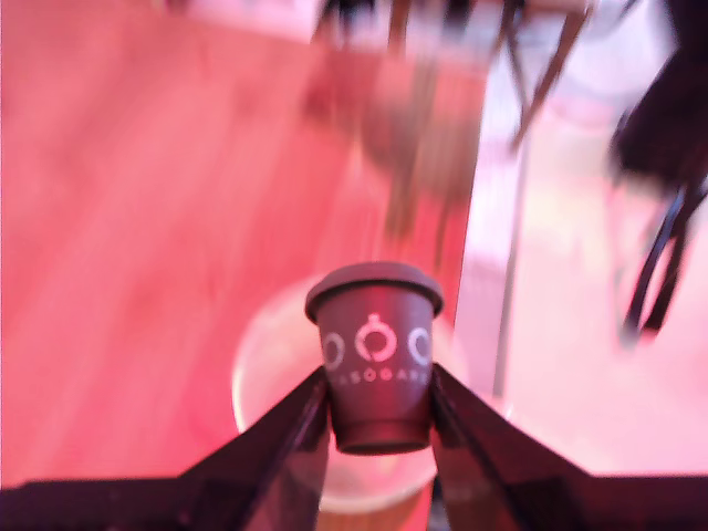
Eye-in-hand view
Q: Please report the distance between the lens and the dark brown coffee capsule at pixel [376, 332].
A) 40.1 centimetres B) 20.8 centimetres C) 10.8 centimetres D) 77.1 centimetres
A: C)
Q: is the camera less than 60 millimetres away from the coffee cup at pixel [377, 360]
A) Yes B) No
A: B)
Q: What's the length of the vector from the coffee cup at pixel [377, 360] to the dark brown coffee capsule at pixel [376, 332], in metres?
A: 0.006 metres.
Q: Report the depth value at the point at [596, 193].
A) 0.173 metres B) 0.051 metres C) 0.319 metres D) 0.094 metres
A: C)
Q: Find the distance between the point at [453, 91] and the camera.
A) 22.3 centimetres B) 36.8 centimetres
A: B)
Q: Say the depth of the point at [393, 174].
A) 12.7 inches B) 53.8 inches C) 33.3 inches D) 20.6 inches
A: A)
